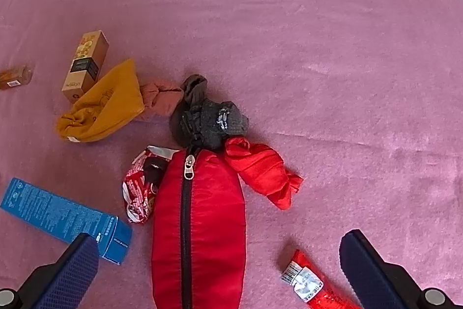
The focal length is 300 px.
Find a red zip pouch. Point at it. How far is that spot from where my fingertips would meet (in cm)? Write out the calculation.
Where the fingertips would meet: pixel (220, 233), depth: about 12.9 cm
Red zip pouch: pixel (199, 201), depth: about 30.5 cm
Ahead = object depth - fingertip depth = 30.5 - 12.9 = 17.6 cm
Right of the fingertips: about -2.0 cm
Down from the fingertips: about 1.7 cm
Distance = sqrt(ahead^2 + right^2 + down^2) = sqrt(17.6^2 + (-2.0)^2 + 1.7^2) = 17.8 cm
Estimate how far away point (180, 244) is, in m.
0.29
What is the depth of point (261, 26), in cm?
45.8
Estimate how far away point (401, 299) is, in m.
0.07
